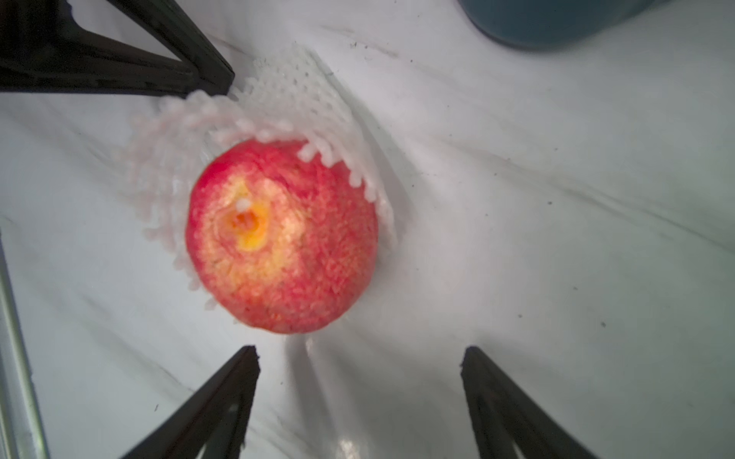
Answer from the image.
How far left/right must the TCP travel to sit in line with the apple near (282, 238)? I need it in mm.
left: 23 mm
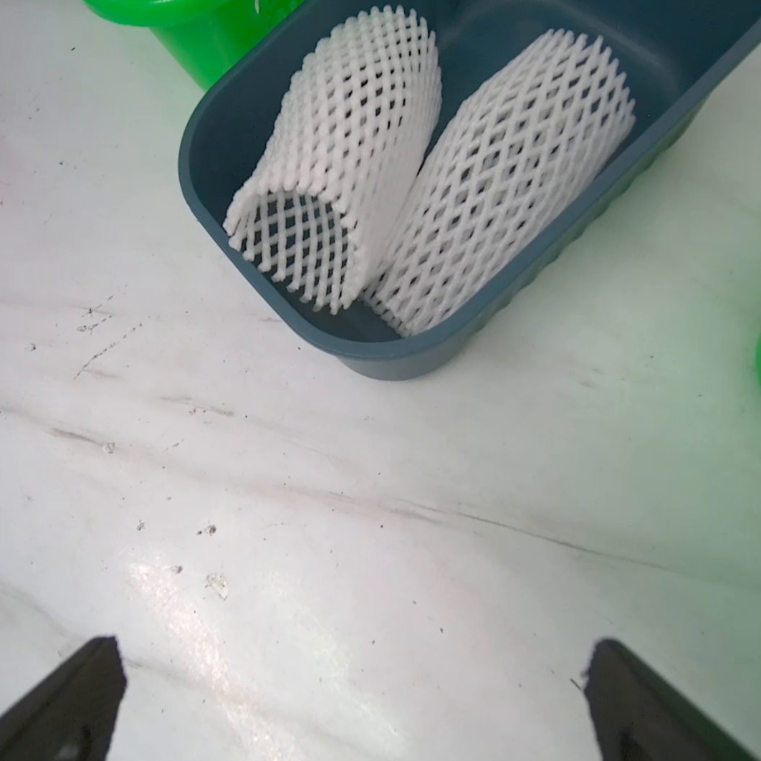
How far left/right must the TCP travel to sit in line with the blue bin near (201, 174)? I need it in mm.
left: 73 mm
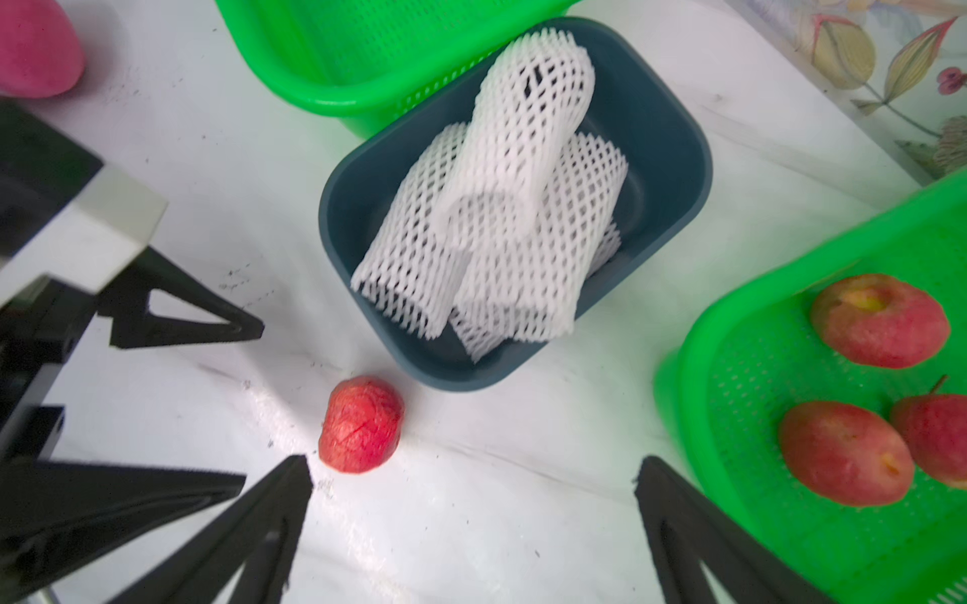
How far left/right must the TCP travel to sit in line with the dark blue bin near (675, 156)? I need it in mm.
right: 143 mm
